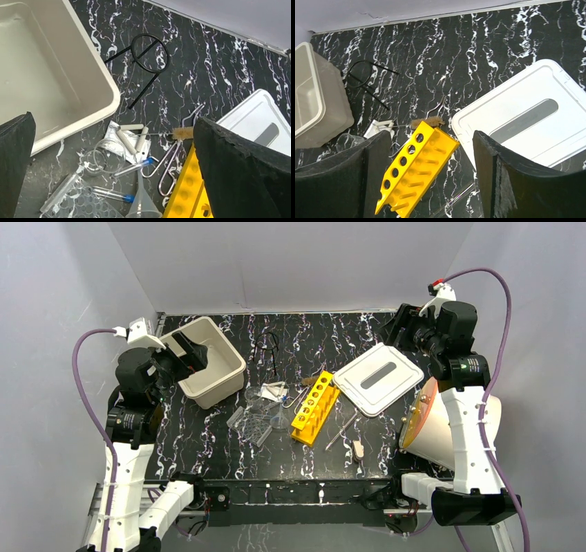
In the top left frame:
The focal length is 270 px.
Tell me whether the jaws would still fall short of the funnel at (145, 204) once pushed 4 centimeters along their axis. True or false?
true
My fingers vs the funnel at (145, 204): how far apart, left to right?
right 5.5 centimeters
